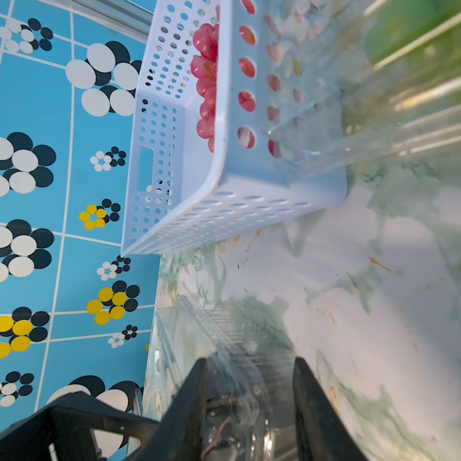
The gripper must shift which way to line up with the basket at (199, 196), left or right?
Left
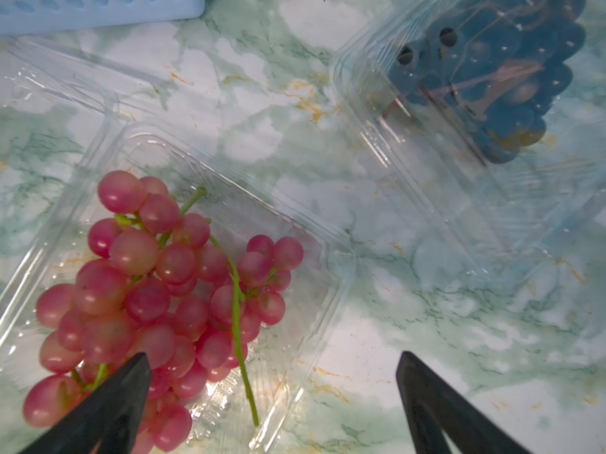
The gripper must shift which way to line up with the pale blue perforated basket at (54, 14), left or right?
Left
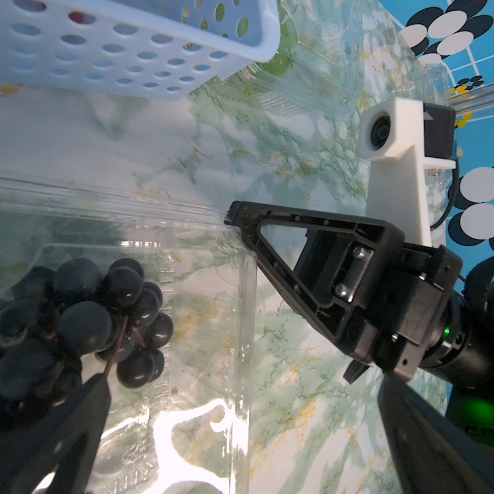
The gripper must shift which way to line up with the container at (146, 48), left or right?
Left
